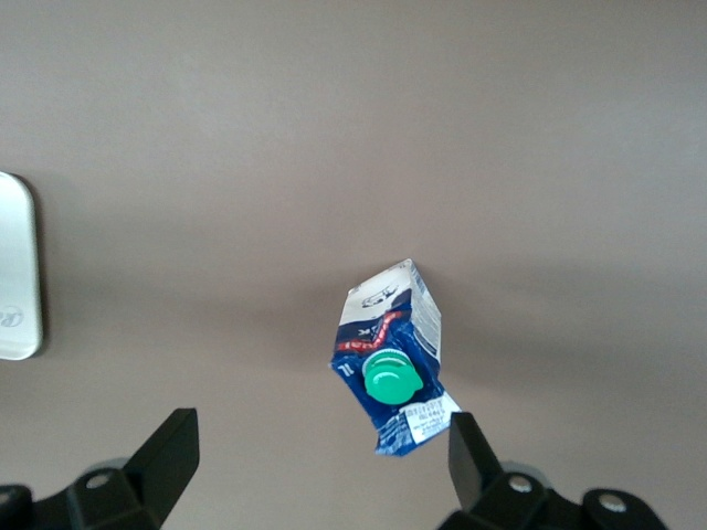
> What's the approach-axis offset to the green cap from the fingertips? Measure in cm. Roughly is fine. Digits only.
9
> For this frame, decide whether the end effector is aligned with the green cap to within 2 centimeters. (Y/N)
N
